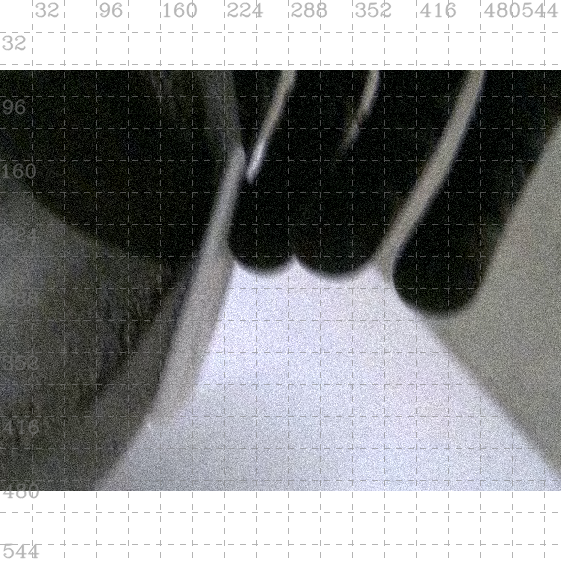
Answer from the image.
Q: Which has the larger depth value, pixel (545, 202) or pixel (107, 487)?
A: Pixel (545, 202) is more distant.
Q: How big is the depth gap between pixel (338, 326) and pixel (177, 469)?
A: 8 in.
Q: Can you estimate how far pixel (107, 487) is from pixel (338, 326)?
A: Just about 12 in.
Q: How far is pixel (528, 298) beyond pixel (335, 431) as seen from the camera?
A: Depth difference is 6 in.
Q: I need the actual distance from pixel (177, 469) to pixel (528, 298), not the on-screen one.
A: Approximately 16 in.
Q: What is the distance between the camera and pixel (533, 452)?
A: Estimated at 23 in.
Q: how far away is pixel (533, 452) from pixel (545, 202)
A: Somewhere around 10 in.
